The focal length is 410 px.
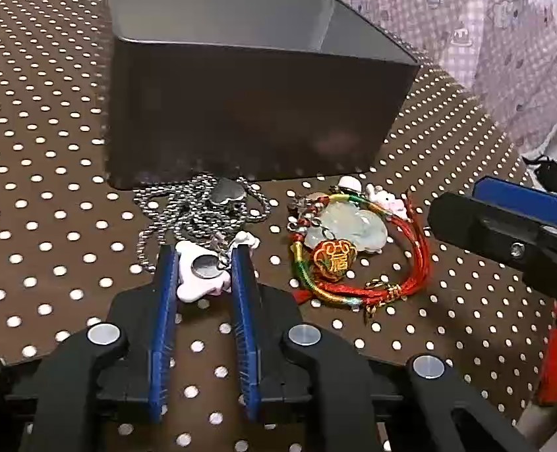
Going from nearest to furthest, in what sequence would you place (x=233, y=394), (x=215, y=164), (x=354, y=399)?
(x=354, y=399)
(x=233, y=394)
(x=215, y=164)

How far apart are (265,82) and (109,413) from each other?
0.405 ft

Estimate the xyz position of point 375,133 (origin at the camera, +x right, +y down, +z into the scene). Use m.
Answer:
(0.050, -0.045, 0.200)

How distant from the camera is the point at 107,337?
77mm

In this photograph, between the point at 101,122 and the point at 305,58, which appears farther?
the point at 101,122

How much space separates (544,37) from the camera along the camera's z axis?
80.9 cm

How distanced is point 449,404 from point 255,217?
0.119 m

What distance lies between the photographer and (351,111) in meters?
0.179

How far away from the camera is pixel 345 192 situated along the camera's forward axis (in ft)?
0.640

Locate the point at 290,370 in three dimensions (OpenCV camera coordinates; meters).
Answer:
(0.003, 0.029, 0.079)

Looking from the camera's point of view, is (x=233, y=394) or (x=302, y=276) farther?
(x=302, y=276)

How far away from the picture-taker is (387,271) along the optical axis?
0.587 feet

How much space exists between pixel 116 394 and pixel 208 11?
203 millimetres

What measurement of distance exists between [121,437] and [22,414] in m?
0.047

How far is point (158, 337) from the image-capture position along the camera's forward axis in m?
0.082

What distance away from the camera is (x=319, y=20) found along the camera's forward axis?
9.20 inches

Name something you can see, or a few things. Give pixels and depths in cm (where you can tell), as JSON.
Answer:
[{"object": "silver bead chain", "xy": [194, 210]}, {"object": "red cord bracelet", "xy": [392, 270]}, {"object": "dark grey box", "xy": [254, 119], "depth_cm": 15.8}]

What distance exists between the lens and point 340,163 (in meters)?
0.206
